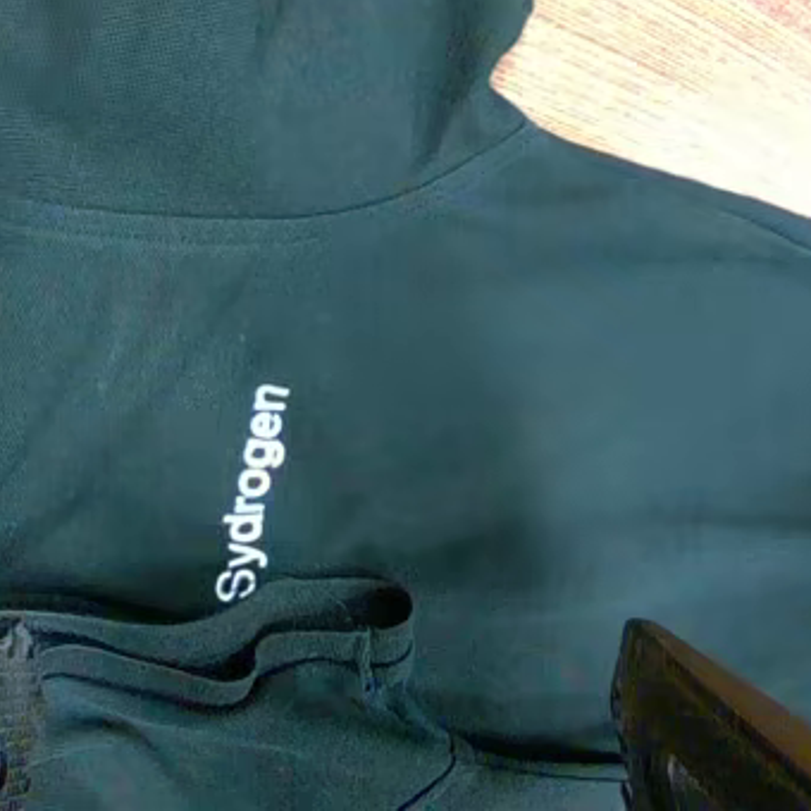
Should you shift left or right to be lined up with the green garment at [280, 330]?
Answer: For the green garment at [280, 330], it's left.
What forward distance along the gripper's pointing direction separates the fingertips from the green garment at [280, 330] in meters?
Answer: I'd say 0.130 m.
